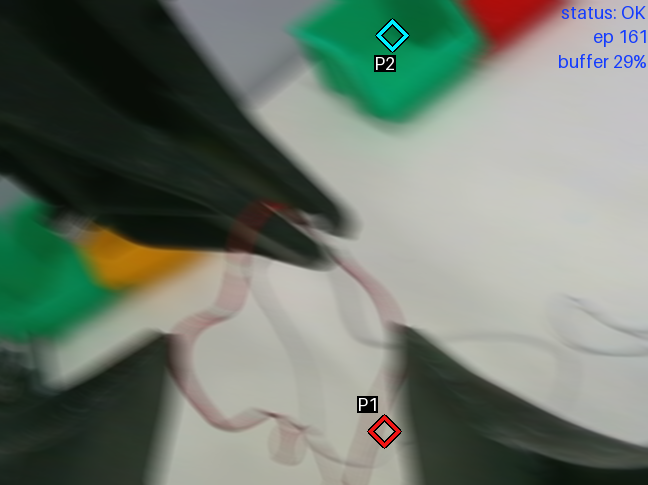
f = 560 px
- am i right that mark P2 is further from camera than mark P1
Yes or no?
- yes
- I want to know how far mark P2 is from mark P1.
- Roughly 19.3 inches.
